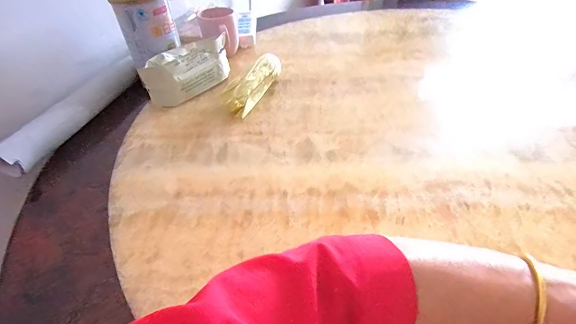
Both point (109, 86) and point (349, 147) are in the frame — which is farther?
point (109, 86)

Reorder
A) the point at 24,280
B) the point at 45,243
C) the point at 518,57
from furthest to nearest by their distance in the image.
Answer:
1. the point at 518,57
2. the point at 45,243
3. the point at 24,280

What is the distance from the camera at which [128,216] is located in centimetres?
40.7

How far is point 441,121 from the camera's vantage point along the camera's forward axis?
1.738 feet

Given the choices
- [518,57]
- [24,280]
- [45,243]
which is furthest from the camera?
[518,57]

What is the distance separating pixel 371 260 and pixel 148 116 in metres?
0.500

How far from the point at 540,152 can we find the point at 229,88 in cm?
48.7

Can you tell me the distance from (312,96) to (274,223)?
30.5 cm

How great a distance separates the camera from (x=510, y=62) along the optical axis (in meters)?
0.682

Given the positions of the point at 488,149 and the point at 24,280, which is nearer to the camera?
the point at 24,280

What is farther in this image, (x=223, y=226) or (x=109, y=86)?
(x=109, y=86)

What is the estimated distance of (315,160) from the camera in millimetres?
470

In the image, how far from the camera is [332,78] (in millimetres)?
665

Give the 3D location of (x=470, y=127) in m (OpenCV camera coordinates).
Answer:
(0.292, -0.056, 0.518)

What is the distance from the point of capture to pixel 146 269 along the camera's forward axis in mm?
349

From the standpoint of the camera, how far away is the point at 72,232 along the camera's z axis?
0.392 meters

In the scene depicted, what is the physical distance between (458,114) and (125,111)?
0.599 metres

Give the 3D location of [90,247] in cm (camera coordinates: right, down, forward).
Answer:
(-22.7, 9.9, 37.3)

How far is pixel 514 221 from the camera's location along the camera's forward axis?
37.0 centimetres

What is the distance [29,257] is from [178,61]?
0.369 meters

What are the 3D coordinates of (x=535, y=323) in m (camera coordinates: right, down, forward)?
(0.144, 0.094, 0.189)

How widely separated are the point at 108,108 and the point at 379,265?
1.885 ft

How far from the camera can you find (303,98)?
24.04 inches
